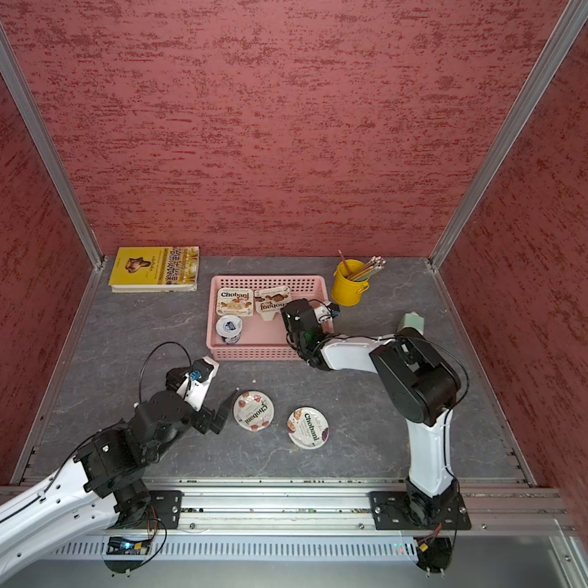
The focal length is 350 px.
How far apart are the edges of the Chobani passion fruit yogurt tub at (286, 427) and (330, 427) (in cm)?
10.0
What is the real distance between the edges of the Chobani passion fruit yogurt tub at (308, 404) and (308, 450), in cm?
10.0
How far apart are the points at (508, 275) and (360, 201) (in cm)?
44.2
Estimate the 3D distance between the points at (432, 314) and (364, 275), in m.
0.272
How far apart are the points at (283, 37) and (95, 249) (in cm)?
85.2
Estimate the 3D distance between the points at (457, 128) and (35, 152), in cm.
109.6
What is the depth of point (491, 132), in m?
0.926
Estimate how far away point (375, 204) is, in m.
1.098
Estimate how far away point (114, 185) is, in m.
1.043
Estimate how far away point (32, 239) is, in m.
0.906
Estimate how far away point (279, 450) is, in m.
0.839
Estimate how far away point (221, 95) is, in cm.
84.6
